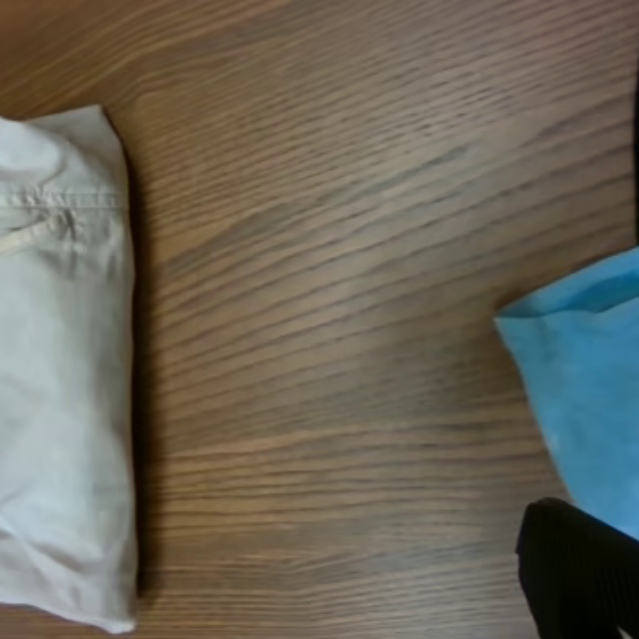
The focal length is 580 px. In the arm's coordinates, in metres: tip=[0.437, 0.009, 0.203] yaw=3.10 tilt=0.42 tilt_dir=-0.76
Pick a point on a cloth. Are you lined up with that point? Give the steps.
Cloth: pixel (615, 338)
Spot straight below the gripper: (382, 325)
Error right in the image ≈ 0.100 m
Error up in the image ≈ 0.003 m
Image right, in the arm's axes = (cos(yaw), sin(yaw)) = (cos(3.10), sin(3.10)) = (-0.999, 0.042)
Image up, in the arm's axes = (-sin(yaw), cos(yaw)) = (-0.042, -0.999)
Move = error right * image right + error up * image up = 0.100 * (-0.999, 0.042) + 0.003 * (-0.042, -0.999) = (-0.100, 0.001) m
Goal = tip + move = (0.437, 0.009) + (-0.100, 0.001) = (0.337, 0.010) m
Distance to move = sqrt((-0.100)^2 + 0.001^2) = 0.100 m
Lined up (within 0.02 m)? 0.100 >= 0.02, so no
